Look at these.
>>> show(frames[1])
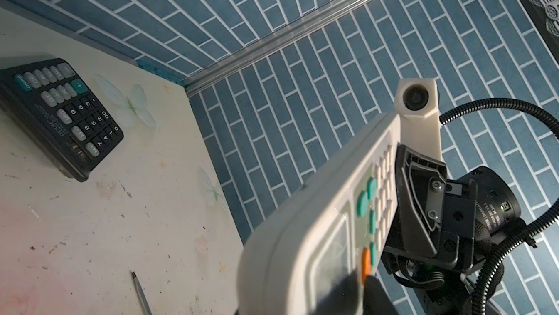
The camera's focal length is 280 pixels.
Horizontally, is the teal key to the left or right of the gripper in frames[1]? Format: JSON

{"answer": "left"}

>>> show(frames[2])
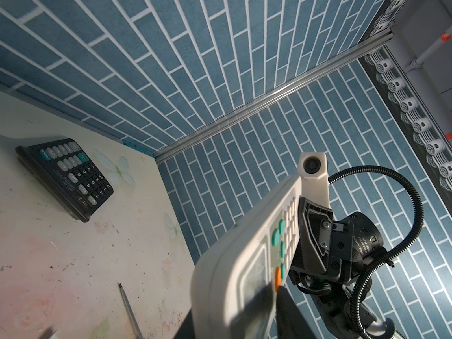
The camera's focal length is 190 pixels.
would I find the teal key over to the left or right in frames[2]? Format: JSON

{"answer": "left"}

